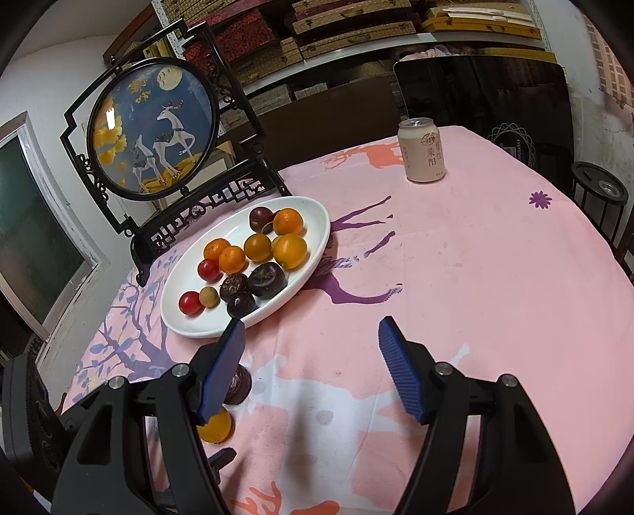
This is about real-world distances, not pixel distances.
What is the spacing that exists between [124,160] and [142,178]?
0.203 ft

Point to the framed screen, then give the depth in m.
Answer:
[155, 127], 0.357 m

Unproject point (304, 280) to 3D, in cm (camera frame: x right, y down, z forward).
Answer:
(-0.9, 2.1, 23.4)

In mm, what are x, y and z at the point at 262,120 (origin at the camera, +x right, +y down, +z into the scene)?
(-250, -672, 1025)

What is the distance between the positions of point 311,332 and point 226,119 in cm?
124.7

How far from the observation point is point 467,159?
0.33 m

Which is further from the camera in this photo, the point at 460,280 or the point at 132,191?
the point at 132,191

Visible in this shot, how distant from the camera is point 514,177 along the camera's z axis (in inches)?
9.69

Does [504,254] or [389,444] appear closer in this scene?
[389,444]

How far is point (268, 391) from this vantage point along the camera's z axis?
7.13 inches

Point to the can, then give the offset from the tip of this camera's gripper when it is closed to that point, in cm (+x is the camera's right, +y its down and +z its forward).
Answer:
(422,151), offset (15.0, -18.7, 16.2)

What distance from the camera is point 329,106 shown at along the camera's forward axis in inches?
36.87

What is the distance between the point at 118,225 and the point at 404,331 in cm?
59.6

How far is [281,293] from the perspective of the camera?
21.0 cm

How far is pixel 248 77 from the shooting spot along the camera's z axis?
0.87 meters

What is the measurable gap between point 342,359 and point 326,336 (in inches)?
1.13

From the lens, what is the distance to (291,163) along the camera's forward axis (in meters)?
1.14

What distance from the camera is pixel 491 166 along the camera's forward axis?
11.31 inches
